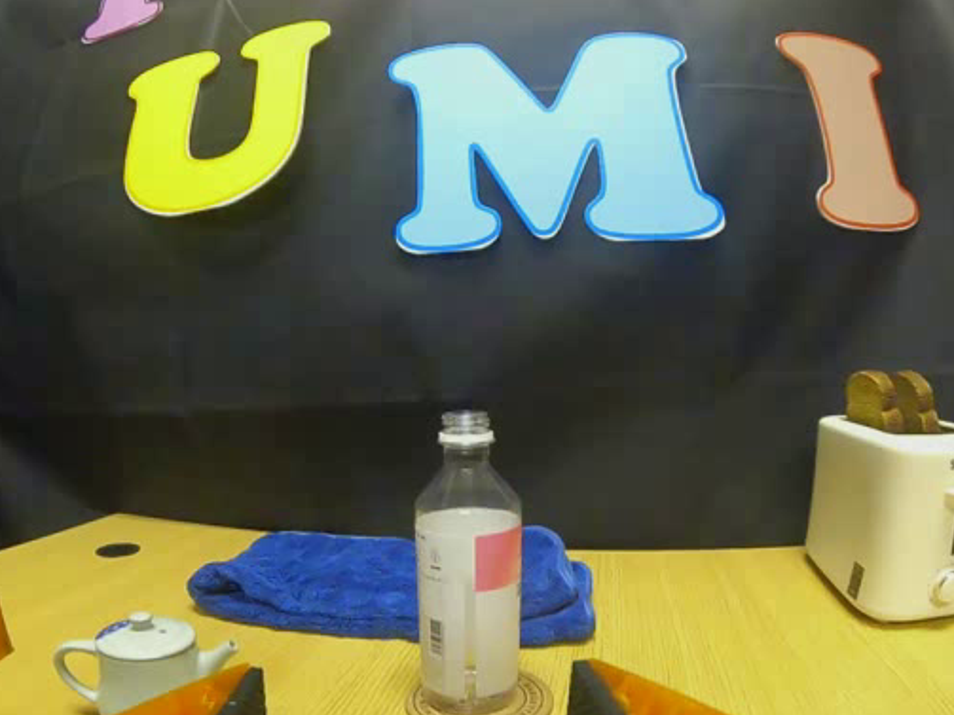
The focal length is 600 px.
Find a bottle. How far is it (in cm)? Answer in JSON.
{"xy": [465, 513], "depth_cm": 29.9}
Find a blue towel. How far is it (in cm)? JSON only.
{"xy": [330, 585], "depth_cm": 47.6}
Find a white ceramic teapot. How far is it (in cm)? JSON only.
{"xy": [146, 655], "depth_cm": 27.0}
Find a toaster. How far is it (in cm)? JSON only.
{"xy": [913, 490], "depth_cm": 31.3}
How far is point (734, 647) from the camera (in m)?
0.36
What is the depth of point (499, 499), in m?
0.30
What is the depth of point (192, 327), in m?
0.69
